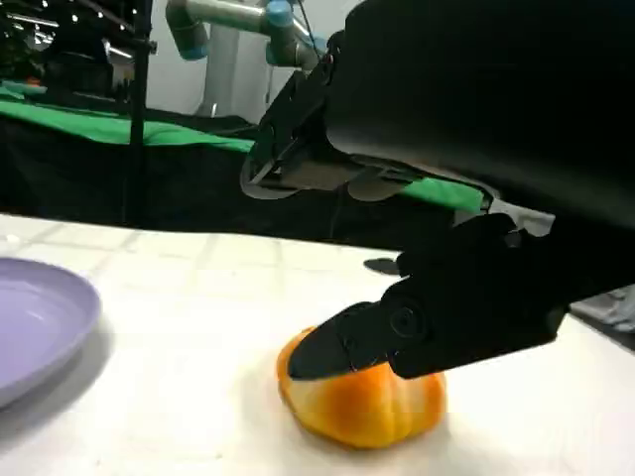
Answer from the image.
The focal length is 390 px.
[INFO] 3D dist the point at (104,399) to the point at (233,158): 65.1 centimeters.
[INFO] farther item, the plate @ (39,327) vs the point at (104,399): The plate @ (39,327).
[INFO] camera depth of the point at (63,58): 288.8 centimeters.
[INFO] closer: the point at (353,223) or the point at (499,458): The point at (499,458).
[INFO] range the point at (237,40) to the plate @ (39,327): 157.6 centimeters.
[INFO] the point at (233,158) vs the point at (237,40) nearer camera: The point at (233,158).
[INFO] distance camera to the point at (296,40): 103.5 centimeters.
